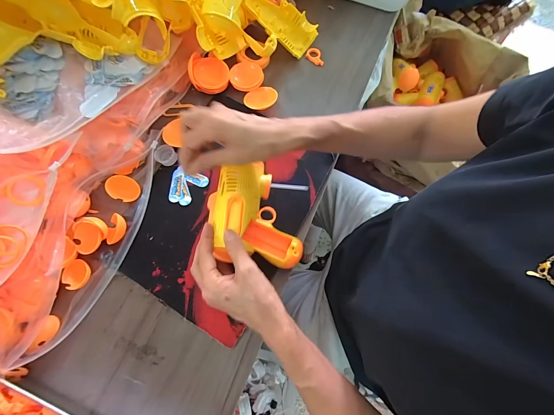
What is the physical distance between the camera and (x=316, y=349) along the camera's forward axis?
28.6 cm

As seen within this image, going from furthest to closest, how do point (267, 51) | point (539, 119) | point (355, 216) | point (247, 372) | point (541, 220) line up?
1. point (355, 216)
2. point (267, 51)
3. point (247, 372)
4. point (539, 119)
5. point (541, 220)

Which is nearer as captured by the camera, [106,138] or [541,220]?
[541,220]

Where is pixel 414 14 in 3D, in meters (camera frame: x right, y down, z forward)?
(0.387, -0.545, 0.738)

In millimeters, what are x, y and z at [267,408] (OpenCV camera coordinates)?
(-17, 383, 493)

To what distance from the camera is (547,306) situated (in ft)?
0.445

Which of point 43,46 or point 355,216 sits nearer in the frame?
point 43,46

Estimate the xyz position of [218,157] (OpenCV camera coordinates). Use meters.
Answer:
(-0.067, -0.057, 0.305)

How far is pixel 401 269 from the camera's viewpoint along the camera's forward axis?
249 mm

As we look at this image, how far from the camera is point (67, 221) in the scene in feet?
1.190

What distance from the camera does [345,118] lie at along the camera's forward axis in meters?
0.317

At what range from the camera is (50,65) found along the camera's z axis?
345 mm

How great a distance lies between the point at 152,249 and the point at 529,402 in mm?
391

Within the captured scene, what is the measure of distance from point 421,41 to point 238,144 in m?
0.745

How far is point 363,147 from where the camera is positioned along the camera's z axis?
13.50 inches

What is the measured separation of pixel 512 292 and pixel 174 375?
13.98 inches

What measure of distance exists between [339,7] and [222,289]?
56.7cm

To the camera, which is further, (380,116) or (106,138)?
(106,138)

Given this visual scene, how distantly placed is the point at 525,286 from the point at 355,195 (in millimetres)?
437

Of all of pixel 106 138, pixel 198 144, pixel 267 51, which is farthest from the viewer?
pixel 267 51

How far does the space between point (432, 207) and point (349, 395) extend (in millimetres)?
216

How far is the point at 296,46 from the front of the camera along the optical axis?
47.6cm

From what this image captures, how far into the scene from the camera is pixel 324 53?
1.585 ft
